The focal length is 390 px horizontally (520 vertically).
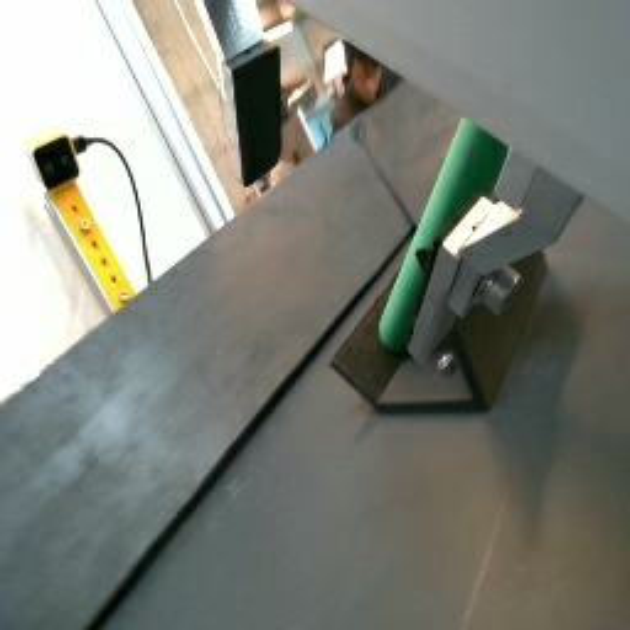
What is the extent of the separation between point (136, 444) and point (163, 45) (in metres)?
3.280

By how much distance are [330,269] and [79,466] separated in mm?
312

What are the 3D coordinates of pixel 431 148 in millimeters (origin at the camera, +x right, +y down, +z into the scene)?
(173, -177, 536)

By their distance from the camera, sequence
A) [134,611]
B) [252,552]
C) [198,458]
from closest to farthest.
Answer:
[252,552], [134,611], [198,458]

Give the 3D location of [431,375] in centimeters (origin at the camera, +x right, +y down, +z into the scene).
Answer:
(7.9, 2.7, 24.5)

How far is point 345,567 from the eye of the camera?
0.185 meters

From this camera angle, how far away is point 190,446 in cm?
35.2

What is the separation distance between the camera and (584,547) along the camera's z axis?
12.9 centimetres

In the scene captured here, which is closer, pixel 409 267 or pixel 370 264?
pixel 409 267

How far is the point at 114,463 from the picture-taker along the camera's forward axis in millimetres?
340

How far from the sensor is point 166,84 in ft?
1.858

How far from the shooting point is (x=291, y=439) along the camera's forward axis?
31.6 cm

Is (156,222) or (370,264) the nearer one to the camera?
(370,264)

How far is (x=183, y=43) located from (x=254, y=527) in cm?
350.7

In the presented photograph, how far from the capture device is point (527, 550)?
139 mm

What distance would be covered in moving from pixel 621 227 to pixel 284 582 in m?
0.268

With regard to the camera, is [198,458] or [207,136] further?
[207,136]

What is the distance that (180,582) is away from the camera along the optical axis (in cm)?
26.2

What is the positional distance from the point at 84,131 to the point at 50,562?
42.4 centimetres

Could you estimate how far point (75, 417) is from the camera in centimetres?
36.3

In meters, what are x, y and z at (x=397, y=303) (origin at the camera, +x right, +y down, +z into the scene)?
(0.061, -0.007, 0.262)

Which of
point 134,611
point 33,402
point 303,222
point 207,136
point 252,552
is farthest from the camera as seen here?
point 207,136

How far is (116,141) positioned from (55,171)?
0.389 ft
